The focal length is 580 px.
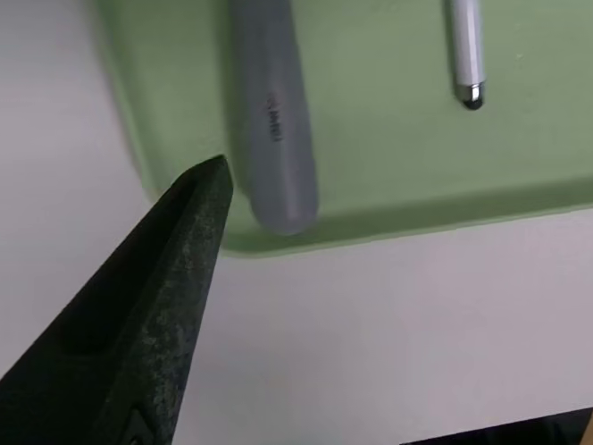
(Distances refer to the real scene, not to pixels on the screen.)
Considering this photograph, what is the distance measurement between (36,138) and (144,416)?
15.1 cm

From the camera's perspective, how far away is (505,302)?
25.1 cm

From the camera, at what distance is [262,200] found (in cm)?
19.7

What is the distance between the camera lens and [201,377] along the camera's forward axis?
10.54 inches

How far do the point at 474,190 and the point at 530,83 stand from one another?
0.152 feet

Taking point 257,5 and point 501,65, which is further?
point 501,65

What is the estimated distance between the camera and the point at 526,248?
9.28 inches

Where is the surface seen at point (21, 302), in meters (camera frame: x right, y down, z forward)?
(-0.103, 0.030, 0.243)

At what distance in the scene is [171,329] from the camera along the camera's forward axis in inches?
3.70

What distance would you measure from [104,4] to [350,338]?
0.16 meters

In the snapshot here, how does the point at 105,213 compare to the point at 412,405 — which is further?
the point at 412,405

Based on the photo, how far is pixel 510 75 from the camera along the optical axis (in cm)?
19.4

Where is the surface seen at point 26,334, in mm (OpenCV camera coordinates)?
(-105, 44, 252)

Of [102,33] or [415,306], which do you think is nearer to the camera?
[102,33]

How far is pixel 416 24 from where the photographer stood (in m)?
0.18

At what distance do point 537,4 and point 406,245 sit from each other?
4.12 inches

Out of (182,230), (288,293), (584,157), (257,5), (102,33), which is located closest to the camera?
(182,230)

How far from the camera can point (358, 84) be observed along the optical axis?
0.20 metres

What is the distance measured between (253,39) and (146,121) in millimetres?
52

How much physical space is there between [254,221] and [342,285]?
0.161 feet

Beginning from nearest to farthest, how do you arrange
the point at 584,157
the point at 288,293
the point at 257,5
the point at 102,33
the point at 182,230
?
the point at 182,230, the point at 257,5, the point at 102,33, the point at 584,157, the point at 288,293

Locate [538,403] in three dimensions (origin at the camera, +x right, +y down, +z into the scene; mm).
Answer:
(126, 95, 287)

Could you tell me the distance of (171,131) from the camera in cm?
20.5
